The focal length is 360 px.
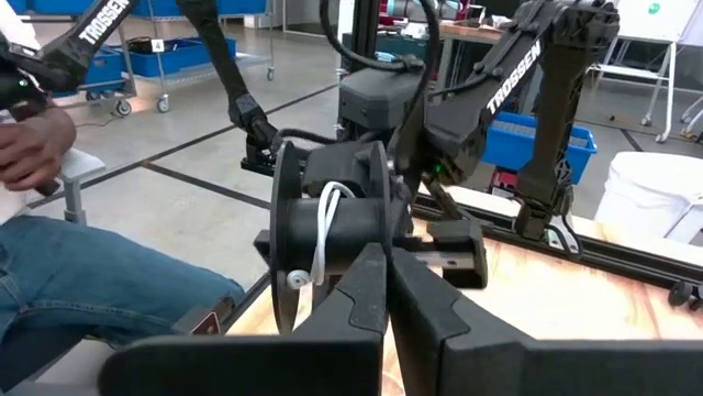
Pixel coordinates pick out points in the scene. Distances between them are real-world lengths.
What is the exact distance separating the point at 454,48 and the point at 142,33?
2949mm

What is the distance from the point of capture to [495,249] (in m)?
0.643

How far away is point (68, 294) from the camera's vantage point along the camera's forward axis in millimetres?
639

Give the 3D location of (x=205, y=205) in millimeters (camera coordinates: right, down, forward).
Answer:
(-850, 32, 2050)

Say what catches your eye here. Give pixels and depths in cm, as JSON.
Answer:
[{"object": "reel", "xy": [328, 238], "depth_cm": 12.2}]

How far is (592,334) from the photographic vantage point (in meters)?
0.491

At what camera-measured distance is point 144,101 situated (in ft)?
10.856

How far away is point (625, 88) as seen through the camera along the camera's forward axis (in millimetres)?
4637

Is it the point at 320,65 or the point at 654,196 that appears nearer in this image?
the point at 654,196

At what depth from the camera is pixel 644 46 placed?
390.5cm

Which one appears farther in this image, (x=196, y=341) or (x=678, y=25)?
(x=678, y=25)

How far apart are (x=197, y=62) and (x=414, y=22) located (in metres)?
2.584

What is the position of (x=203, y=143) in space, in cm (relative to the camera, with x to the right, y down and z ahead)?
(-116.7, -43.7, 277.1)

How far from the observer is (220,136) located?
9.506 feet

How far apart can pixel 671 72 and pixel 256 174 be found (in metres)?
4.262

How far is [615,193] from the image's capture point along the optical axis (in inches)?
59.22

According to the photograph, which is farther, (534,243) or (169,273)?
(169,273)

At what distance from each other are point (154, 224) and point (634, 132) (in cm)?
445.4
